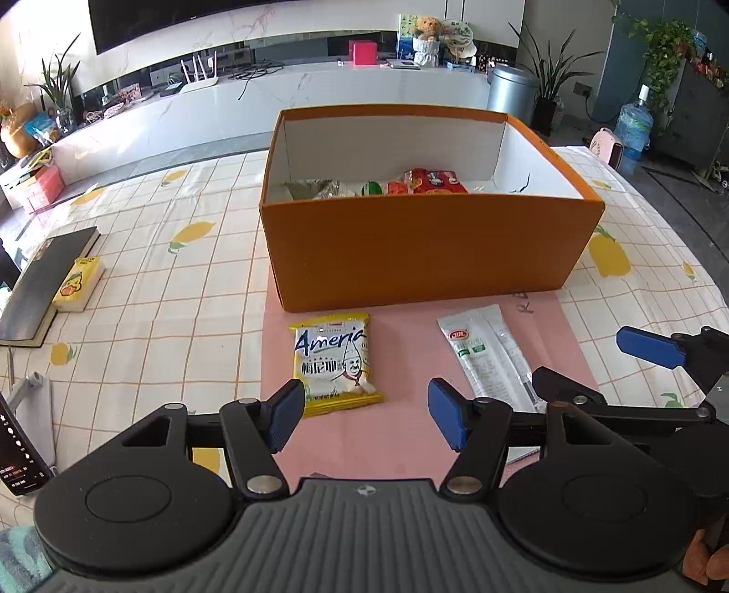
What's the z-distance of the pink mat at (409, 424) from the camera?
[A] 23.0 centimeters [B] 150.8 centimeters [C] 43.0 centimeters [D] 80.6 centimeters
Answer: [A]
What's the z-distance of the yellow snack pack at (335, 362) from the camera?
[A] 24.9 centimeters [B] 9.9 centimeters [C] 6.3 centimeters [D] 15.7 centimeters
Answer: [A]
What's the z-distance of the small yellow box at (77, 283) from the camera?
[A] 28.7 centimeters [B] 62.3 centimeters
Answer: [A]
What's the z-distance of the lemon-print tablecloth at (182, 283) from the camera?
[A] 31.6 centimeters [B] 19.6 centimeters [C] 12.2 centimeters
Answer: [A]
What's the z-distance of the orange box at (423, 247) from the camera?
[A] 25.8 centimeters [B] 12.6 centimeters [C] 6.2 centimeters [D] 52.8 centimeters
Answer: [A]
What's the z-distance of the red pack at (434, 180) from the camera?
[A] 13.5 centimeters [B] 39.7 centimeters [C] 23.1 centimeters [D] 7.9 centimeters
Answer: [B]
